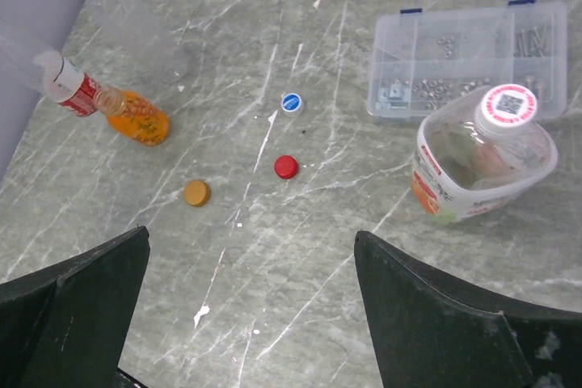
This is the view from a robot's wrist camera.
Suppose the picture is rotated 270 degrees clockwise. Is the whitish round cap near 508,107 then in the top or bottom half?

top

Is it true that the whitish round cap near 508,107 is anywhere but the right half of the image?

no

Suppose the whitish round cap near 508,107 and the red cap near 286,163 traded spots. Would the whitish round cap near 508,107 then be nearer the camera than the red cap near 286,163?

no

